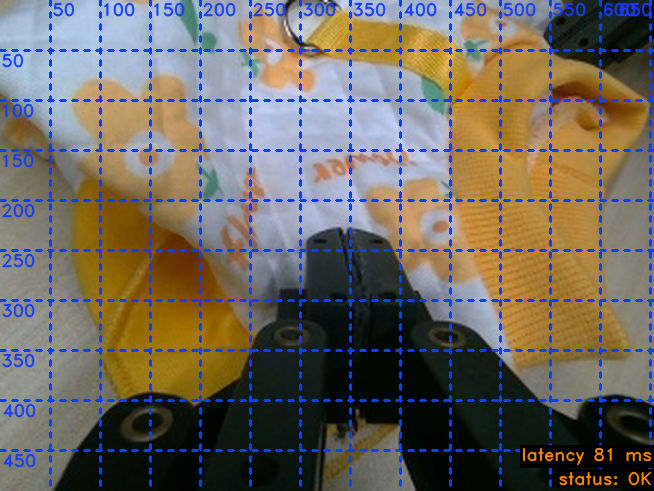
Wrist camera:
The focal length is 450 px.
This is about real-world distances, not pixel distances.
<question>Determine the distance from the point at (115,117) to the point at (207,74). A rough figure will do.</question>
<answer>approx. 3 centimetres</answer>
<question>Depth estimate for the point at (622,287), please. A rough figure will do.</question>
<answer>approx. 16 centimetres</answer>
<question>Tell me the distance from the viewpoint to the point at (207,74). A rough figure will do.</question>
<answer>approx. 10 centimetres</answer>
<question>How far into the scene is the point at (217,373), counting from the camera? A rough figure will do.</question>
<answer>approx. 9 centimetres</answer>
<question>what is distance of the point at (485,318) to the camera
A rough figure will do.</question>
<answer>approx. 9 centimetres</answer>
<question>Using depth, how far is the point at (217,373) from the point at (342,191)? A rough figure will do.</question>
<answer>approx. 5 centimetres</answer>
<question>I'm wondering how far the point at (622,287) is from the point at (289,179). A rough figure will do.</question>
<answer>approx. 13 centimetres</answer>
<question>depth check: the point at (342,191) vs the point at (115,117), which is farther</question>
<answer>the point at (342,191)</answer>
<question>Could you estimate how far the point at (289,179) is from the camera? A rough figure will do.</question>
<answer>approx. 10 centimetres</answer>
